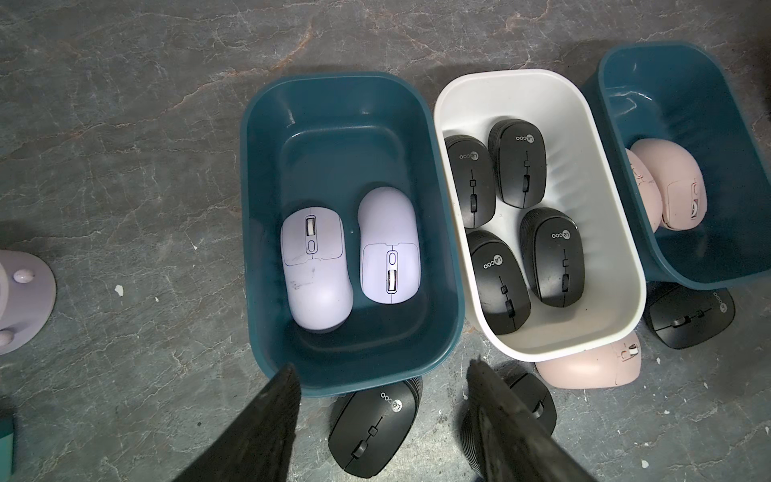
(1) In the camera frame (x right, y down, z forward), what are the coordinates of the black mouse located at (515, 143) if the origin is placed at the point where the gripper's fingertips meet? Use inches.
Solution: [5.5, -5.5, 7.7]
